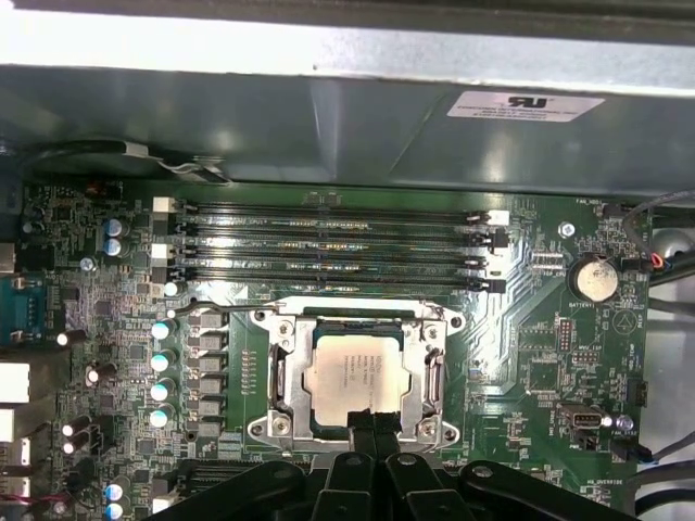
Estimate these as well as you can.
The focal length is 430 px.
Prompt: In a mirror-image copy of this photo, is the coin battery at <596, 280> to the right or left of the cpu at <355, 373>?
Response: Left.

Prompt: Which one, the cpu at <355, 373> or the coin battery at <596, 280>, is not the rightmost of the two?
Response: The cpu.

